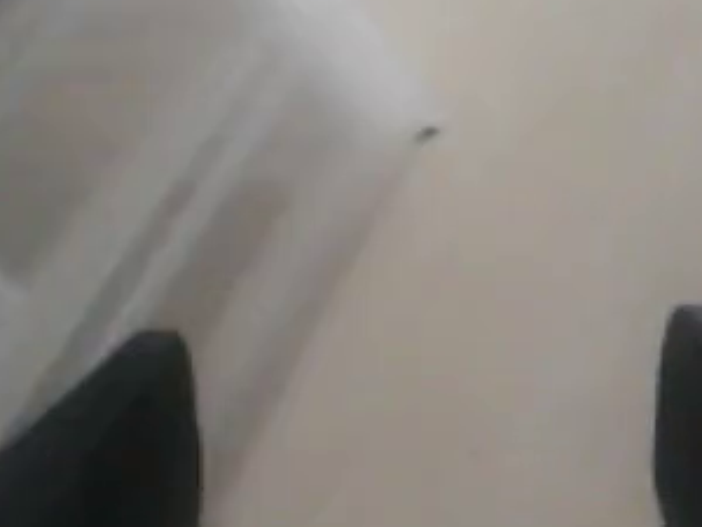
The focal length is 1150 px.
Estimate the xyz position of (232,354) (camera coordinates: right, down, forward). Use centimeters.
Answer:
(-3.8, 2.9, 38.3)

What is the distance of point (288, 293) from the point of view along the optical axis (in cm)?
39.8

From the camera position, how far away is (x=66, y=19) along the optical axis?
0.338m

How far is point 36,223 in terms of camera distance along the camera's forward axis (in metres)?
0.333

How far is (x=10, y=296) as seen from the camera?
331 mm

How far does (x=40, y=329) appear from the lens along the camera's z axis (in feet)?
1.111

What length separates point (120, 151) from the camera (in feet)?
1.148

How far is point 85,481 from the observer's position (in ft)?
0.287

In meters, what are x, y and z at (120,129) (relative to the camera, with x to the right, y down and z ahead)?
(-0.069, -0.040, 0.350)

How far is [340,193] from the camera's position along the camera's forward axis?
41.2cm

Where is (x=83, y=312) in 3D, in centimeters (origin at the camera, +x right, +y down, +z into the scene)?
(-7.8, 1.4, 34.6)

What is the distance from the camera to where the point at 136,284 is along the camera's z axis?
358 millimetres
